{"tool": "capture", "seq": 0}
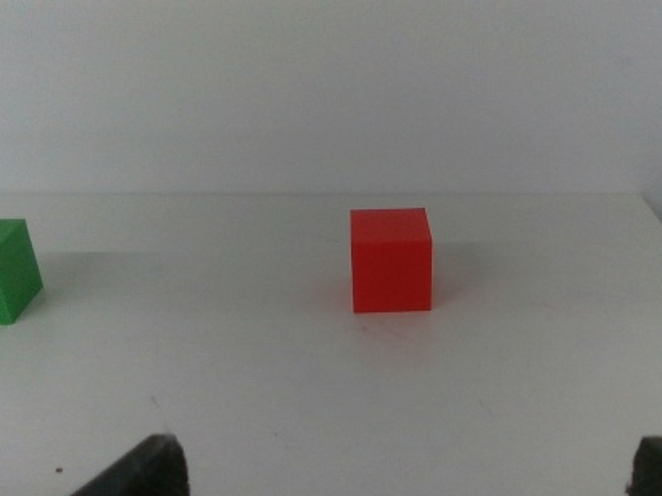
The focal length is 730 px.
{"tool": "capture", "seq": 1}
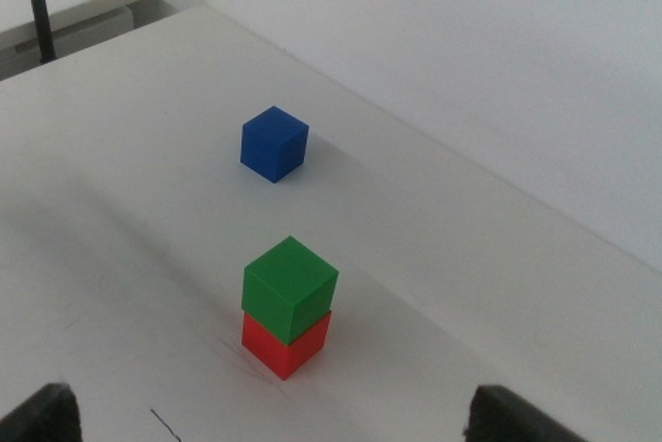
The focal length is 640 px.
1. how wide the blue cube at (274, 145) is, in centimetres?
7.8
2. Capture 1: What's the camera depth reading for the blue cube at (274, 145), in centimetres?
65.3
